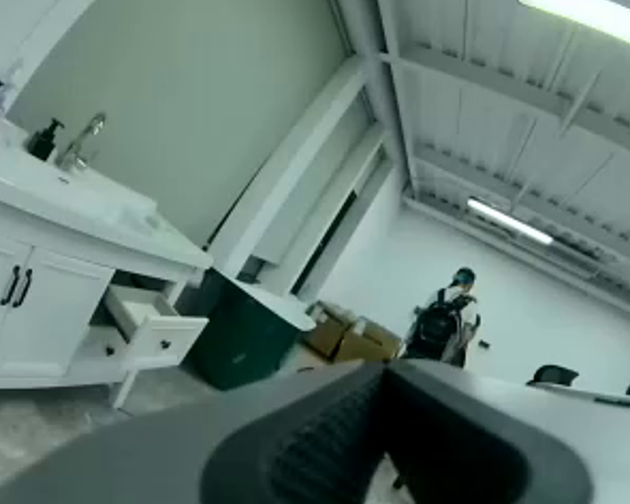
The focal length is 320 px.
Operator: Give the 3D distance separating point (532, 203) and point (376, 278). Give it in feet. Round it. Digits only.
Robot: 8
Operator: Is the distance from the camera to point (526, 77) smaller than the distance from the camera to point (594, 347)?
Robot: Yes
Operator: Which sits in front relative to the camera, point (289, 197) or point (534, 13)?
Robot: point (534, 13)
